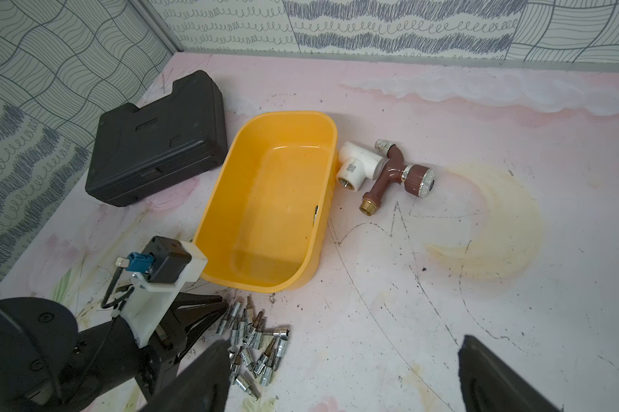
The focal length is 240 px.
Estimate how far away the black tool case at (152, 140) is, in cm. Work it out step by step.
True size ≈ 15.5 cm
Edges: (139, 108), (172, 185)
Apparent size = √((172 - 139)² + (185 - 108)²) = 84 px
Distance = focal length · true size / apparent size = 240 · 15.5 / 84 = 44.3 cm
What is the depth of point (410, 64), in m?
0.447
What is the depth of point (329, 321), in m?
0.303
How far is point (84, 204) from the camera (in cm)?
48.2
